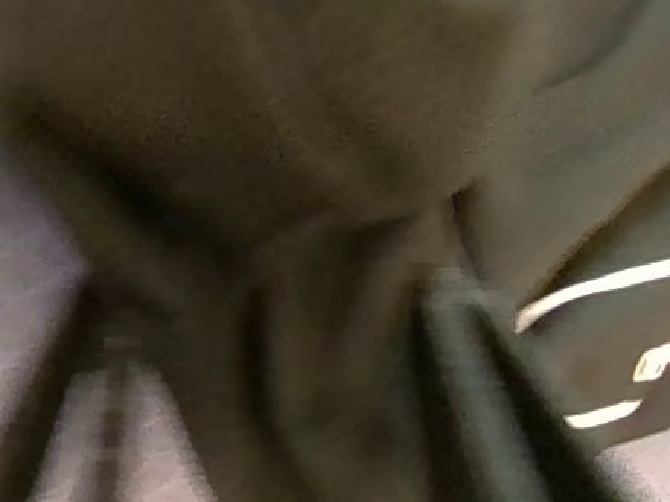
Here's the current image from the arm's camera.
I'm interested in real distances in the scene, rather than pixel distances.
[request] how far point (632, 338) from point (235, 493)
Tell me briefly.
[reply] The distance is about 85 mm.
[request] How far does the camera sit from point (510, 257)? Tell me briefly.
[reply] Close to 156 mm.
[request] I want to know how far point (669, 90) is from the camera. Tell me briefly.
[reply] Close to 180 mm.
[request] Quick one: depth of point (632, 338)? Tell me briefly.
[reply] Roughly 184 mm from the viewpoint.
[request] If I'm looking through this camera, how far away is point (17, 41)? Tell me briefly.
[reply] That's 116 mm.
